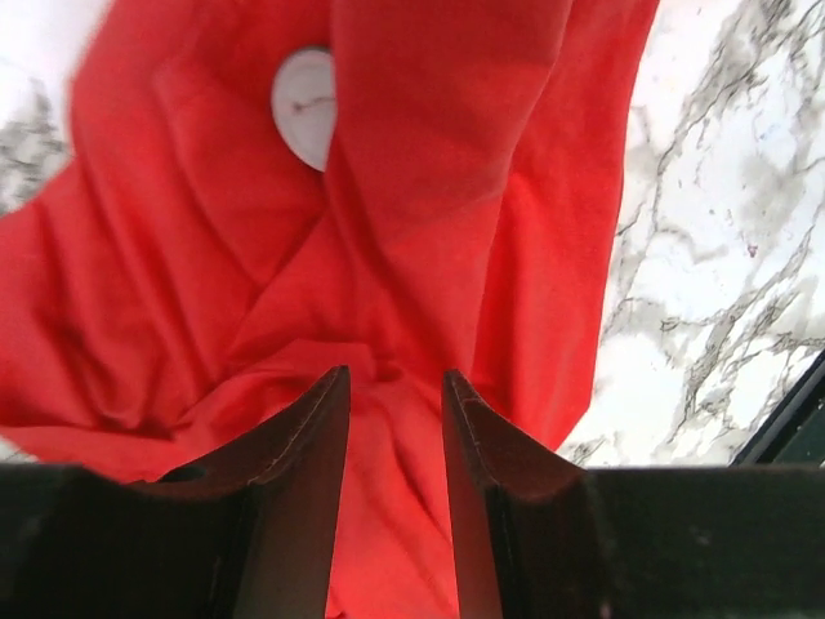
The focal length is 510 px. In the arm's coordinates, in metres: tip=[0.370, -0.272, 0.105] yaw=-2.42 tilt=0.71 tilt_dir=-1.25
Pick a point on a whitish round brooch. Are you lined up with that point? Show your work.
Whitish round brooch: pixel (306, 106)
Where the gripper would land if lowered straight down: (355, 331)
Error right in the picture ≈ -0.015 m
Error up in the picture ≈ 0.085 m
Picture right, in the arm's axes = (cos(yaw), sin(yaw)) = (cos(-2.42), sin(-2.42)) = (-0.751, -0.661)
Picture up, in the arm's axes = (-sin(yaw), cos(yaw)) = (0.661, -0.751)
Move = error right * picture right + error up * picture up = -0.015 * (-0.751, -0.661) + 0.085 * (0.661, -0.751) = (0.067, -0.054) m
Goal = tip + move = (0.370, -0.272) + (0.067, -0.054) = (0.437, -0.326) m
Length of the move = sqrt(0.067^2 + (-0.054)^2) = 0.086 m
Lined up (within 0.02 m)? 0.086 >= 0.02, so no
